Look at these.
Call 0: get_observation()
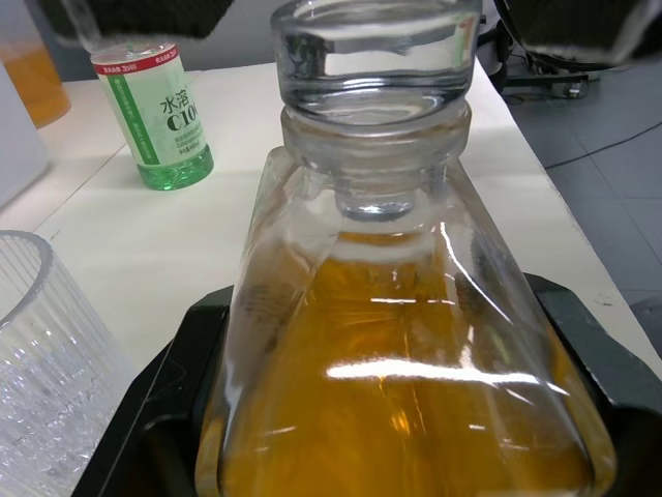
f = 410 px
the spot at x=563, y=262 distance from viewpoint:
0.223 m.
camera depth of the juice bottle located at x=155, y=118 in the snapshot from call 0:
0.306 m.
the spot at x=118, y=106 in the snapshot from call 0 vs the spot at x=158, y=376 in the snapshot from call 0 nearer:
The spot at x=158, y=376 in the snapshot from call 0.
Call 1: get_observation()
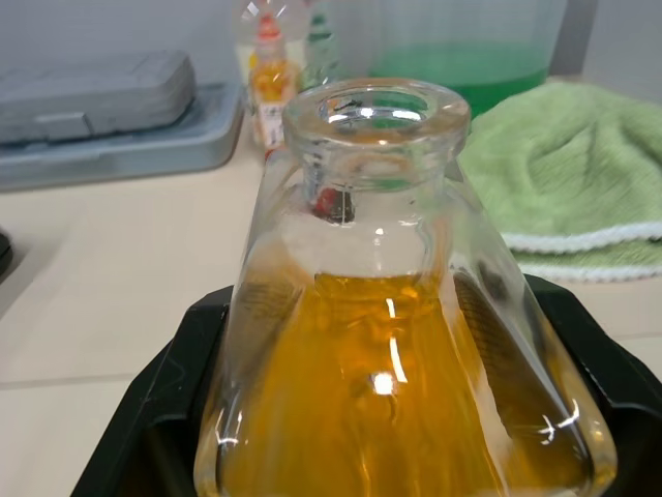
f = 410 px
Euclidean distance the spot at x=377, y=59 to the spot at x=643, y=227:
0.239 m.
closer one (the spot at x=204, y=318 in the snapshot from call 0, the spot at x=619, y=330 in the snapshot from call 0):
The spot at x=204, y=318 in the snapshot from call 0.
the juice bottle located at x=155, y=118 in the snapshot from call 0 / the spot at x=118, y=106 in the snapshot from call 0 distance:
0.030 m.
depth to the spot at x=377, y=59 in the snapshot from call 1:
0.351 m.
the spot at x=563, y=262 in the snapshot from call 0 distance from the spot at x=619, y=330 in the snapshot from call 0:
0.049 m.
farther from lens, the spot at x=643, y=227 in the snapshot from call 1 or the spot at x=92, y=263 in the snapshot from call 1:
The spot at x=92, y=263 in the snapshot from call 1.
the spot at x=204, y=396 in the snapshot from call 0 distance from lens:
0.061 m.
